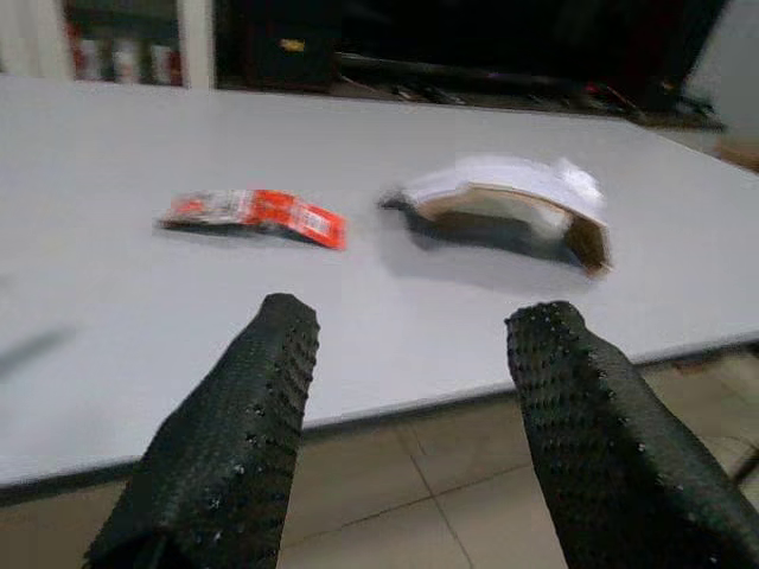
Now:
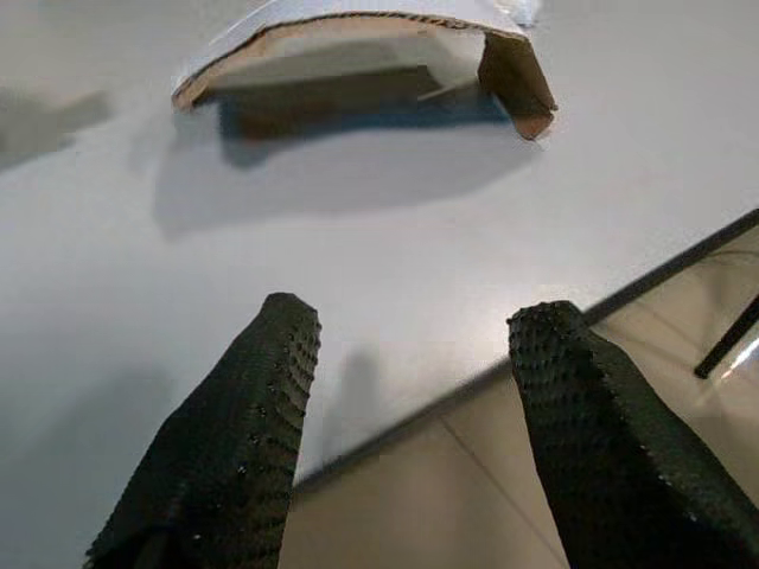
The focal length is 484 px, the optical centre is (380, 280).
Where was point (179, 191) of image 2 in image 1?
[391, 252]
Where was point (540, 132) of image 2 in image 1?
[598, 276]
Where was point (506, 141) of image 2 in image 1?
[576, 276]
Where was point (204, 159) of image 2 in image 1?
[401, 239]
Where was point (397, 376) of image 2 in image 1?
hidden
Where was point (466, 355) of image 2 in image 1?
hidden
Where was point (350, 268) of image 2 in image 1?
[494, 315]
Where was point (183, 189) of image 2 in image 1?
[392, 251]
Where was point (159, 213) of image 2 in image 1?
[382, 261]
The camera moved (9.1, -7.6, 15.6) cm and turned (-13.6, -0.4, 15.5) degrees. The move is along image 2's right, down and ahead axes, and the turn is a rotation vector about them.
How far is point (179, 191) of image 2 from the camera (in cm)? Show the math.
In image 1: (391, 252)
Lens distortion: small
With the camera's turn undone = (391, 252) rotated by (13.6, 0.4, -15.5) degrees = (371, 132)
Parallax in x = 371 - 179 = 192 px
Pixels from centre = 371 - 380 = -9 px
Depth = (focal length * move right - pixels from centre * move ahead) / parallax = (484 * 9.1 - (-9) * 15.6) / 192 = (4404.4 - (-140.4)) / 192 = 4544.8 / 192 = 23.7 cm
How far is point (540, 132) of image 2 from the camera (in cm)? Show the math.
In image 1: (598, 276)
Lens distortion: small
With the camera's turn undone = (598, 276) rotated by (13.6, 0.4, -15.5) degrees = (587, 97)
Parallax in x = 587 - 540 = 47 px
Pixels from centre = 587 - 380 = 207 px
Depth = (focal length * move right - pixels from centre * move ahead) / parallax = (484 * 9.1 - 207 * 15.6) / 47 = (4404.4 - 3229.2) / 47 = 1175.2 / 47 = 25.0 cm
